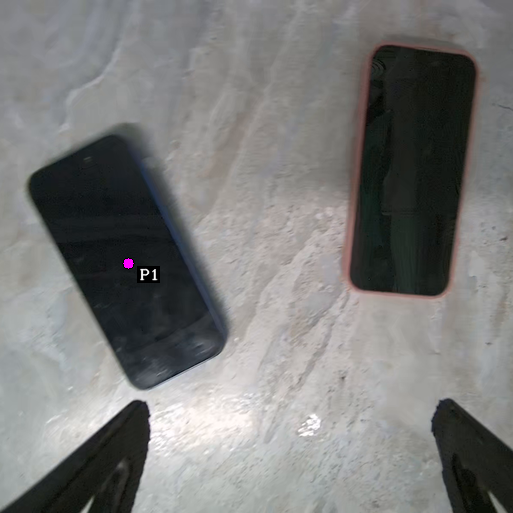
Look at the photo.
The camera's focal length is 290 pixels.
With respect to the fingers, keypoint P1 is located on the left.
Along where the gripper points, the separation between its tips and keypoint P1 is 10.2 centimeters.
